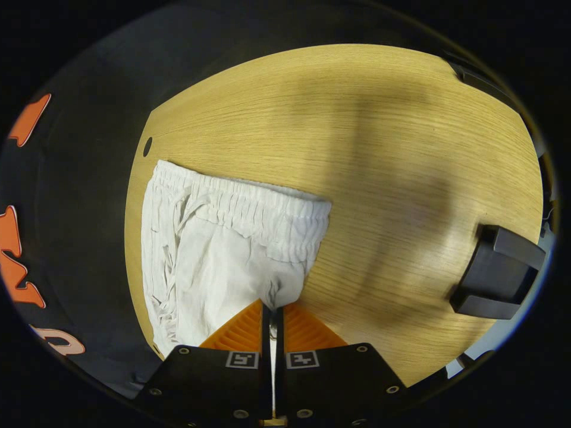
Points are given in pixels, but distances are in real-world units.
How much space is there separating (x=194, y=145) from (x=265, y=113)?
0.393 feet

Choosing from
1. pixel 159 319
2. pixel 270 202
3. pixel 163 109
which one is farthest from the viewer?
pixel 163 109

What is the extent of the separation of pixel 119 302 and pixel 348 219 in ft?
2.65

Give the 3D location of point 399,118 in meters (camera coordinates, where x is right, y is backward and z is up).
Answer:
(0.079, -0.097, 0.073)

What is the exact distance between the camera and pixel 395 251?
99 mm

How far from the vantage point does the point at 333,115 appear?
0.403 ft

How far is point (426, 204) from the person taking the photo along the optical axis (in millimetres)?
90

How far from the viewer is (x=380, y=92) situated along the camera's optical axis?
10.1cm

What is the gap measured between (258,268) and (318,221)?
0.204 ft

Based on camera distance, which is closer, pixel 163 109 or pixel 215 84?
pixel 215 84

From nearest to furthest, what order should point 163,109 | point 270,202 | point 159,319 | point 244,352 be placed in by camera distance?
point 244,352 → point 270,202 → point 159,319 → point 163,109

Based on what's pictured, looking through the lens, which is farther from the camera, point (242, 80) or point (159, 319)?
point (159, 319)

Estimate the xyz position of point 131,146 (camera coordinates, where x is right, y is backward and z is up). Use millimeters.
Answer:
(-456, -401, 239)

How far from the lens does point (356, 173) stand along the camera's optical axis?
11.4 cm

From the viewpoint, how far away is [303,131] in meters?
0.14

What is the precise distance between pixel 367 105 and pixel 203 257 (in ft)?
0.70

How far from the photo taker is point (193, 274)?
0.18 metres

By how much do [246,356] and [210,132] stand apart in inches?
9.74

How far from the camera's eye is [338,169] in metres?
0.12

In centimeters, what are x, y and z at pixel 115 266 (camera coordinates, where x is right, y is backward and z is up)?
(-55.9, -42.0, -19.7)

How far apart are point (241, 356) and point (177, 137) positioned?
1.106ft

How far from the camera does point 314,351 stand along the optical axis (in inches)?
2.51

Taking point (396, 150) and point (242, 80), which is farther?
point (242, 80)
